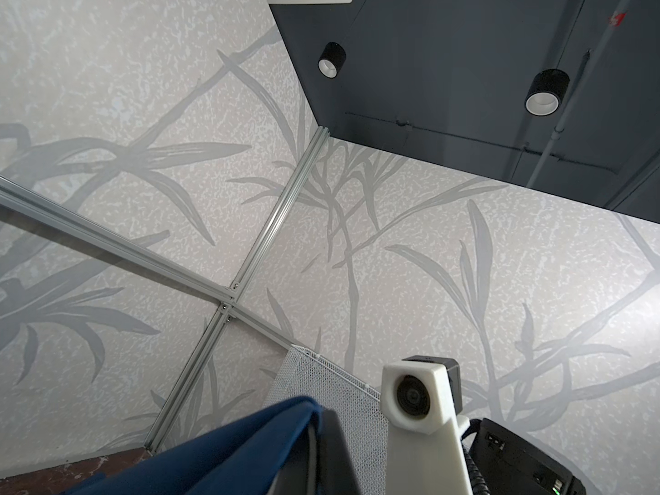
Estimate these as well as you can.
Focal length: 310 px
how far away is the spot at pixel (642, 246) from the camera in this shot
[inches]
roughly 25.8 inches
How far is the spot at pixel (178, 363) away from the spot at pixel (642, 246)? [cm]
roughly 108.5 centimeters
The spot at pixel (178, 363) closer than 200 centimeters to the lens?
yep
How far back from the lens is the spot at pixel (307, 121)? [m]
roughly 0.909 meters
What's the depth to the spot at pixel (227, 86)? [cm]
roughly 63.5 centimeters
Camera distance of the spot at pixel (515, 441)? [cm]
roughly 21.1 centimeters
